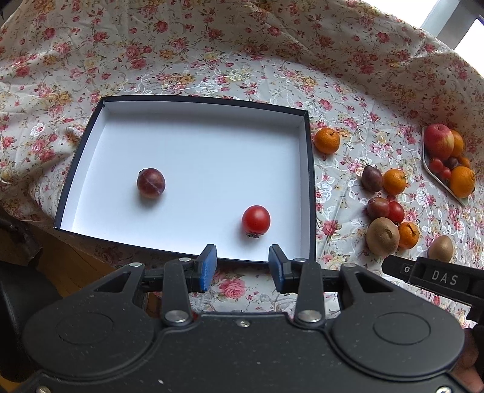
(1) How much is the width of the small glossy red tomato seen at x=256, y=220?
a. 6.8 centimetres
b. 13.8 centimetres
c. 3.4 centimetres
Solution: c
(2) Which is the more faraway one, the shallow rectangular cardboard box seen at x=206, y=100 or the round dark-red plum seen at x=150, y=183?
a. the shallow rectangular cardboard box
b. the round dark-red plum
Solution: a
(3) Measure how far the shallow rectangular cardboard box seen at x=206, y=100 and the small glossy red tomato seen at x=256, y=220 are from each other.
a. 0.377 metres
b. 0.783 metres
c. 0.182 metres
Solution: c
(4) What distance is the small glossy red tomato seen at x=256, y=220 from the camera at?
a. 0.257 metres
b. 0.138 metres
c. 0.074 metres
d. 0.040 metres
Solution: a
